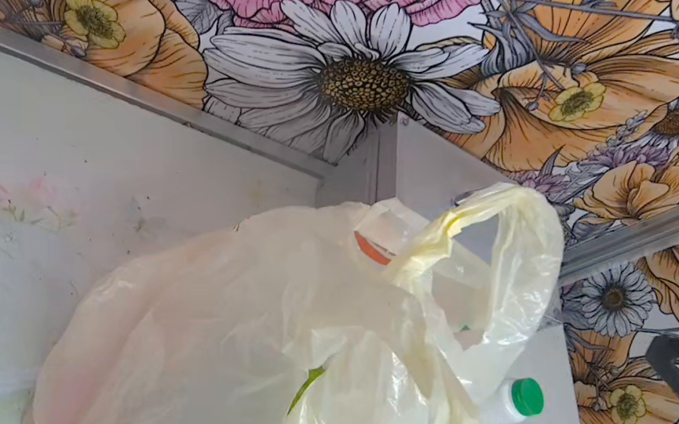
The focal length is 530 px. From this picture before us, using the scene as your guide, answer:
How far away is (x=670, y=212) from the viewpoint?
2.795 ft

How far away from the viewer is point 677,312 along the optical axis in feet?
2.721

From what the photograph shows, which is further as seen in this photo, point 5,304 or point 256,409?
point 5,304

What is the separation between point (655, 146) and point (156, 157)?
633mm

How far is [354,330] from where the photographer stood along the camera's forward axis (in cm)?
21.4

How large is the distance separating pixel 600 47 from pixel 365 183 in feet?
0.913

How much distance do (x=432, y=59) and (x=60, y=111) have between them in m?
0.388

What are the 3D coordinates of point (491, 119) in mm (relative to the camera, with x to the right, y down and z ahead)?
(185, -104, 668)

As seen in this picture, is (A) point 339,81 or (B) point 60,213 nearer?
(B) point 60,213

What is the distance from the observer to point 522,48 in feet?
1.899

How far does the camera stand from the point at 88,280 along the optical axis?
0.476 meters

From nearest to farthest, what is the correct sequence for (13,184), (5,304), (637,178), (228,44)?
(5,304)
(13,184)
(228,44)
(637,178)

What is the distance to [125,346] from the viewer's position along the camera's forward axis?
0.334m

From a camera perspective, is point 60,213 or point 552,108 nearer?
point 60,213

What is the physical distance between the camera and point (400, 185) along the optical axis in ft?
1.745

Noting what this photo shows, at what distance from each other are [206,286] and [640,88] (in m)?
0.550

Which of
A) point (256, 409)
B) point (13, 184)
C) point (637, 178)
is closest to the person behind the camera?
point (256, 409)

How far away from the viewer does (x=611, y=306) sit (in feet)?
3.017

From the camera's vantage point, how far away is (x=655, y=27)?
560 mm

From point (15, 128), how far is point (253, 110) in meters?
0.258

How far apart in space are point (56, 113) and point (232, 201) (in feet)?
0.639

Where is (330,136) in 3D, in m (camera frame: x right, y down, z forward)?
(-0.015, -0.089, 0.696)

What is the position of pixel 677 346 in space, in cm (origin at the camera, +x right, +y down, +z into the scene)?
(19.4, 7.3, 30.7)
